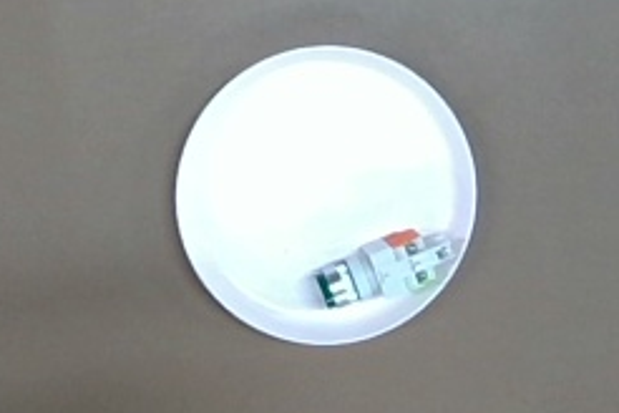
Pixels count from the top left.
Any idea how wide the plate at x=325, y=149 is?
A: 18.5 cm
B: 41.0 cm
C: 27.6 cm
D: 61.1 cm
A
